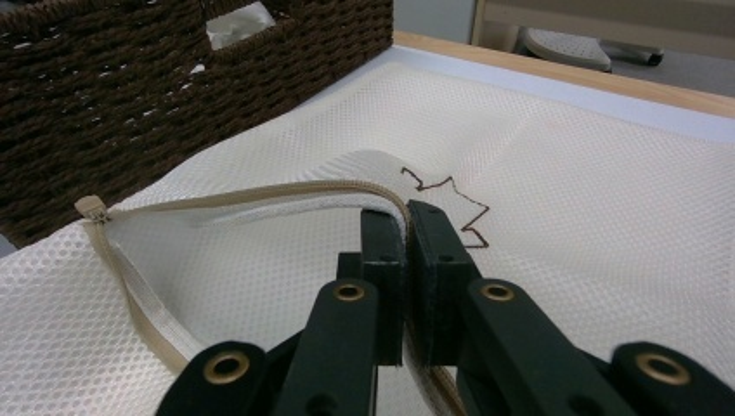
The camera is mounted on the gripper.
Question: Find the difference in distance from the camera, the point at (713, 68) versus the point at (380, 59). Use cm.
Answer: 115.4

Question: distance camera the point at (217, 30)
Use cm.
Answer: 26.7

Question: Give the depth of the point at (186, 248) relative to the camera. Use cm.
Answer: 20.1

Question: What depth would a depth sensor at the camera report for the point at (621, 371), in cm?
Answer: 5.6

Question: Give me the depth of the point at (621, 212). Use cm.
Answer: 22.3

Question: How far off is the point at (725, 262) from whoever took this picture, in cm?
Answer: 19.4

